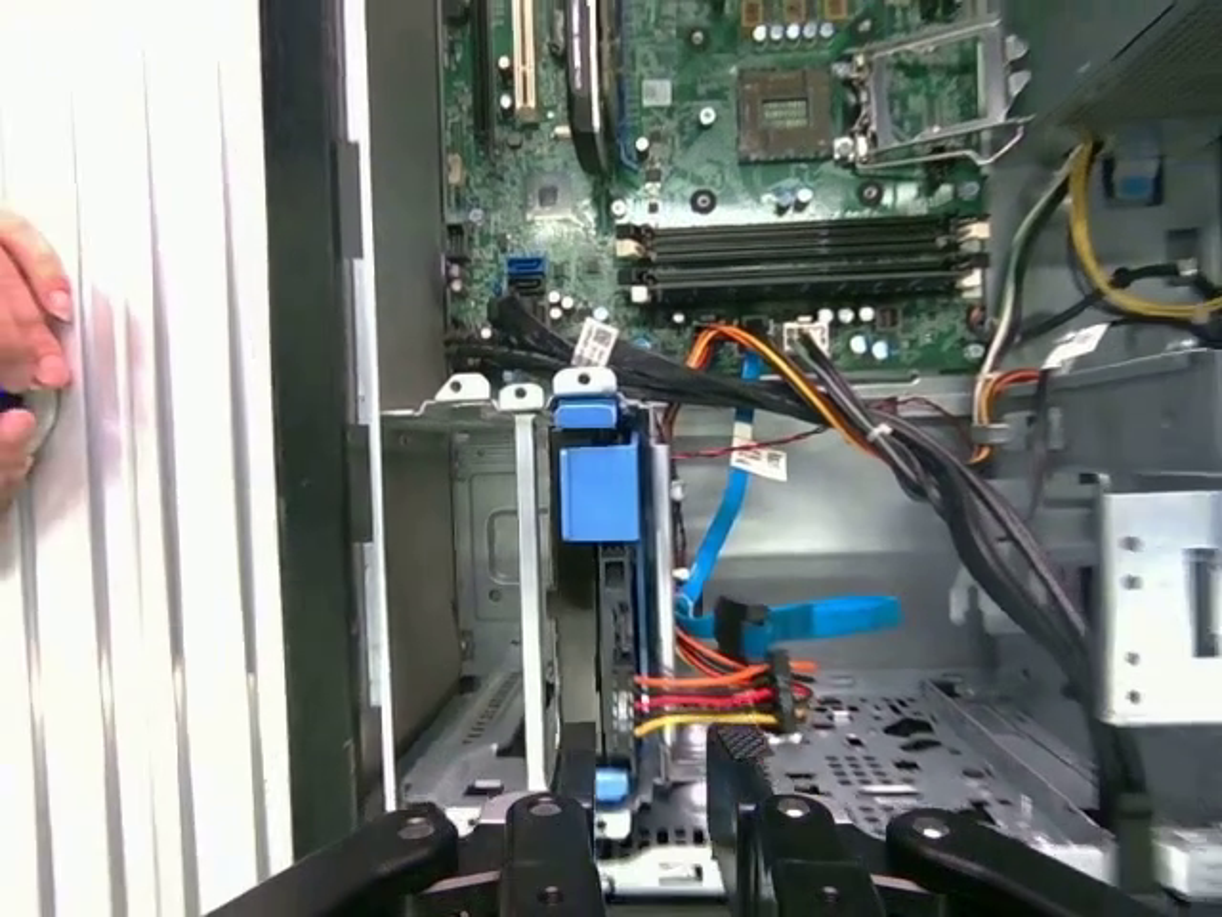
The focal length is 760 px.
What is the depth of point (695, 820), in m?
0.212
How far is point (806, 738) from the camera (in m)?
0.304
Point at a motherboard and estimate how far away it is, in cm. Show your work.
Location: (669, 167)
Opposite edges: (445, 187), (984, 187)
Span in the image = 984 - 445 = 539 px
Real span ≈ 24.3 cm
Depth = focal length × real span / span in the image = 760 × 24.3 / 539 = 34.3 cm
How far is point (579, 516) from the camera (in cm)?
21.0
